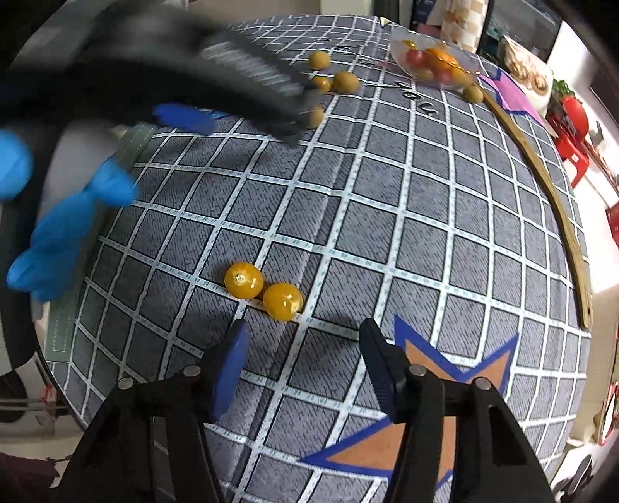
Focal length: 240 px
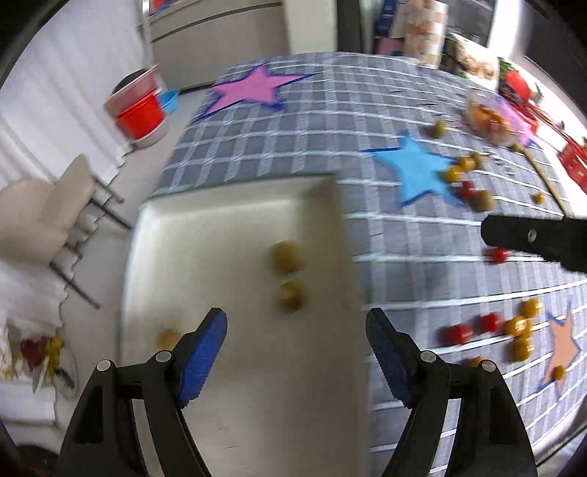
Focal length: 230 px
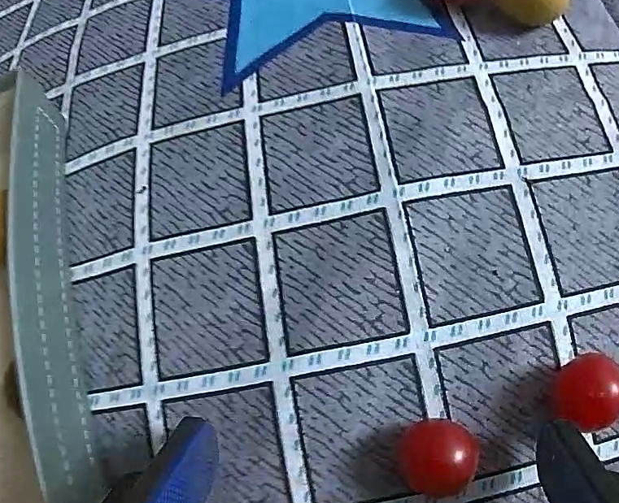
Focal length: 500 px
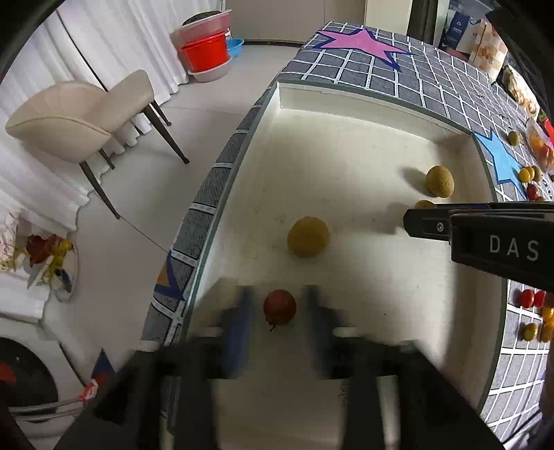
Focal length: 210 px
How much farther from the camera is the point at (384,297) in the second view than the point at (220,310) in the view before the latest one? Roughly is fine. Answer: 4 cm
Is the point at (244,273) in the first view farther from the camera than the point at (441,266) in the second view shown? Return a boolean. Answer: false
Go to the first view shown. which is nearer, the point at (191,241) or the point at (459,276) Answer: the point at (459,276)
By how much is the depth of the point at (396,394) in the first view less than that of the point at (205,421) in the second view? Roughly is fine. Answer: 8 cm
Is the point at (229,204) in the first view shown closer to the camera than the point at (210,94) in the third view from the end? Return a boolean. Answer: true
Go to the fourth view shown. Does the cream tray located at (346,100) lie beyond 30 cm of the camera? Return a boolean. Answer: false
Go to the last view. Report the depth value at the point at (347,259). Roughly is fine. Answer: 13 cm
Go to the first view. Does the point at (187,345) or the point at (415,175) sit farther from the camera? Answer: the point at (415,175)
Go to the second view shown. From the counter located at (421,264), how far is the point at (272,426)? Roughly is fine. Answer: 19 cm
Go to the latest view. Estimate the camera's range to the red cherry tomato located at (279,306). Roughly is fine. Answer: 11 cm
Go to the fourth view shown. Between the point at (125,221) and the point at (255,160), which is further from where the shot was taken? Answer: the point at (125,221)
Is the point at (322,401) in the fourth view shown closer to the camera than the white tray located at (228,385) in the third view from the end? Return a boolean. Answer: true
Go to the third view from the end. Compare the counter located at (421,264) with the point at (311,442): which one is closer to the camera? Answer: the point at (311,442)
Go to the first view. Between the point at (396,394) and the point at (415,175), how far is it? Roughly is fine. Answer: 16 cm
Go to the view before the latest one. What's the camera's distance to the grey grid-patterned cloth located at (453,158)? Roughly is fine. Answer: 15 cm
